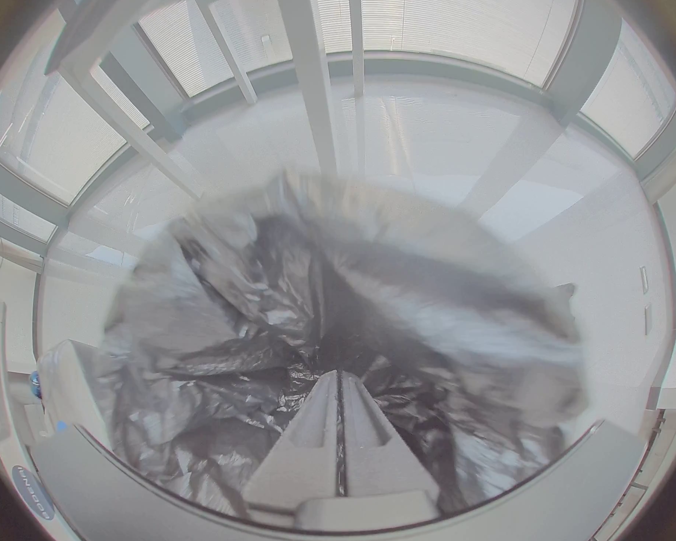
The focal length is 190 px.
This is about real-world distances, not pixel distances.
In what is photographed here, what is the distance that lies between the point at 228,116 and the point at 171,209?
0.340 meters

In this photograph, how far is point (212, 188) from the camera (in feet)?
1.216

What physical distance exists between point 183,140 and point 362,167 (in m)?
0.626

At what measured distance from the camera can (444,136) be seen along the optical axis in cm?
33.8

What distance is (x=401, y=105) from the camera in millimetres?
377

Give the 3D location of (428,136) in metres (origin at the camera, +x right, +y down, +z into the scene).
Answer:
(0.198, -0.294, 0.342)

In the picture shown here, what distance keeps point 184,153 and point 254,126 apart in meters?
0.254

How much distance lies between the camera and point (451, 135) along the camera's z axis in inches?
13.31

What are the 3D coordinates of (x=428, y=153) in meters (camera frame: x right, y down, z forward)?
(0.184, -0.239, 0.330)

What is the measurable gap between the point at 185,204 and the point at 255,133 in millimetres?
247

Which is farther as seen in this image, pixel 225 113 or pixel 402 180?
pixel 225 113

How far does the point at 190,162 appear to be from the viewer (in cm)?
41.2

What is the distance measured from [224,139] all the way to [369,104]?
0.397m

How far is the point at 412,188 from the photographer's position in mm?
315

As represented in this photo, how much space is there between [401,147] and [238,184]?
13.75 inches

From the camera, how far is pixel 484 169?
30.8cm

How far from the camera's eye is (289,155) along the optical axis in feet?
1.195

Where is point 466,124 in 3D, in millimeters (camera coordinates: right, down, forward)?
(317, -360, 344)

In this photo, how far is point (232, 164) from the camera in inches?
15.00
